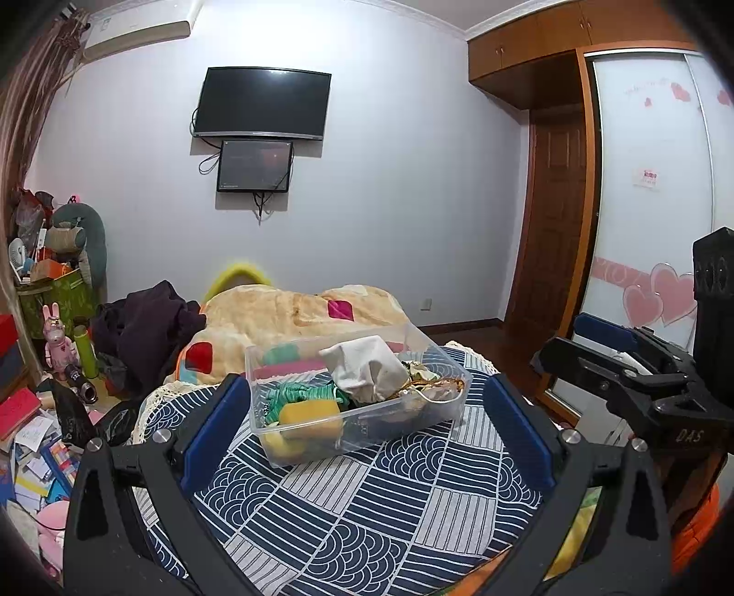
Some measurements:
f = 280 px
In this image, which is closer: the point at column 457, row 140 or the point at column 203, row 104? That would be the point at column 203, row 104.
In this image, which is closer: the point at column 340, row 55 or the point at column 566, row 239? That would be the point at column 340, row 55.
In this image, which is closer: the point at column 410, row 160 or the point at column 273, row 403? That would be the point at column 273, row 403.
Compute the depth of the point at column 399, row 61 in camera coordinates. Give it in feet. About 4.6 feet from the camera.
